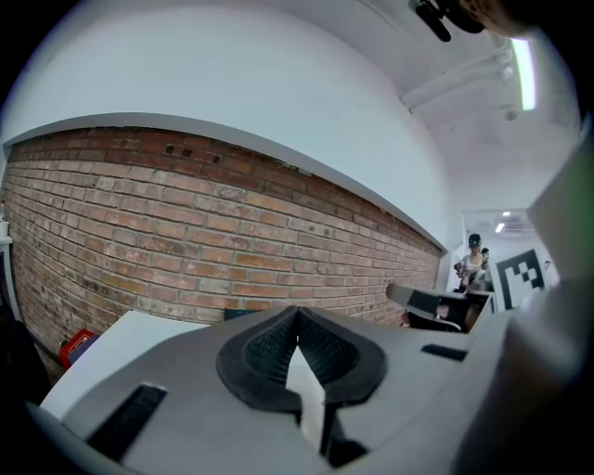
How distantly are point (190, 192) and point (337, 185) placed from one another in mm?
660

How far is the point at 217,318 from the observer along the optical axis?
460 mm

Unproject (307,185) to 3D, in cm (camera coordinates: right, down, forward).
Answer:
(4.6, -24.2, 61.5)

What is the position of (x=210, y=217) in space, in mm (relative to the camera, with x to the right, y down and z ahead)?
(-314, -73, 454)

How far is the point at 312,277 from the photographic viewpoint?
63.8cm

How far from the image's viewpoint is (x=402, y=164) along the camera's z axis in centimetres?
77.7

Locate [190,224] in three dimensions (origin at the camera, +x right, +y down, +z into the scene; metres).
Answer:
(-0.378, -0.049, 0.424)

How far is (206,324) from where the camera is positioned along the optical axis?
439 mm

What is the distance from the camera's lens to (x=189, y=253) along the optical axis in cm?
42.4

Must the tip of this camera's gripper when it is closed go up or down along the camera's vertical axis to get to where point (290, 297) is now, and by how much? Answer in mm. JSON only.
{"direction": "down", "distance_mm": 211}

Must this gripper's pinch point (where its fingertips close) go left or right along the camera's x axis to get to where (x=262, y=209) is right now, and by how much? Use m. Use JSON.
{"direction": "left", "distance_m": 0.147}

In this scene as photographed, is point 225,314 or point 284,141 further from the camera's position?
point 225,314

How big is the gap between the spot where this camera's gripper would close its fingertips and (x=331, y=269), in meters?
0.610

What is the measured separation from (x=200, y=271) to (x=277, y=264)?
29.2 cm

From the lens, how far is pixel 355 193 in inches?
26.63

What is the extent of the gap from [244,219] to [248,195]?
0.312ft

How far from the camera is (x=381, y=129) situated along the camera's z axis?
0.685 m

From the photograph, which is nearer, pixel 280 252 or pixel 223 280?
pixel 223 280

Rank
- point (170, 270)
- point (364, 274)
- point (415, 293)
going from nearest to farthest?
point (415, 293), point (170, 270), point (364, 274)

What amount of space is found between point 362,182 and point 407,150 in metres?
0.799

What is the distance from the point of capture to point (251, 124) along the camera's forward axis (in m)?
0.367

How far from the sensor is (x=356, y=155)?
1.856ft

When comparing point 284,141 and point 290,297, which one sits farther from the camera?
point 290,297

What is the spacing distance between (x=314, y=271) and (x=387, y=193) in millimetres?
577

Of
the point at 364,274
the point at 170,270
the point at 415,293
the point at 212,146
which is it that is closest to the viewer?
the point at 415,293

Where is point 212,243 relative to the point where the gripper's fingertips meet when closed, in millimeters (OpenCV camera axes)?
(-316, -33, 348)

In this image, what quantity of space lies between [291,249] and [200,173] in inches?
18.36
